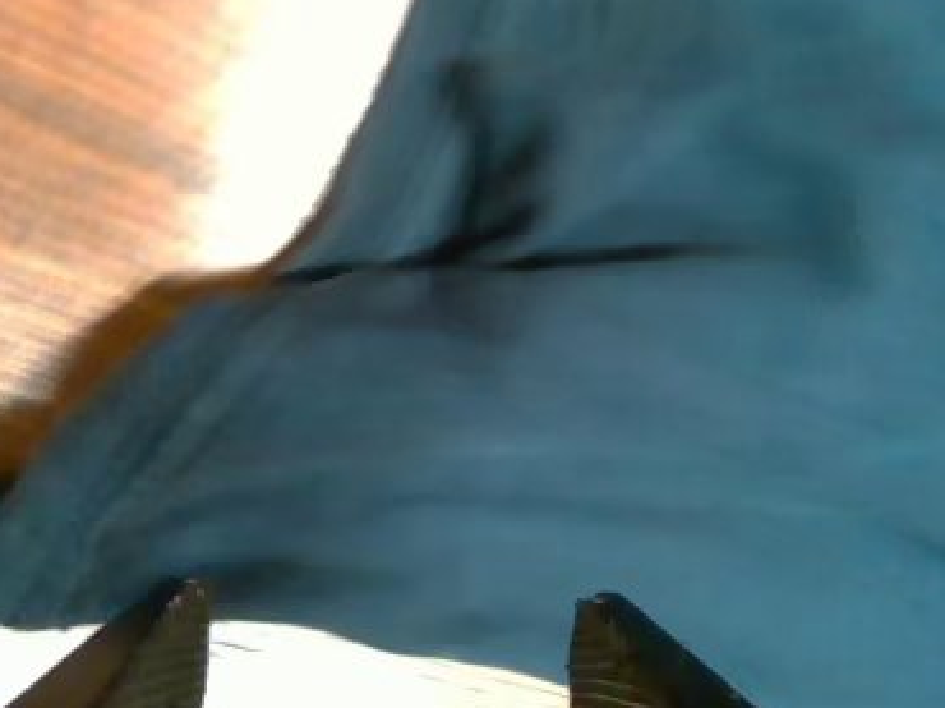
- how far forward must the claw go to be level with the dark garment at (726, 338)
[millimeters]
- Close to 81 millimeters.
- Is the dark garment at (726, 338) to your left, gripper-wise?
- no
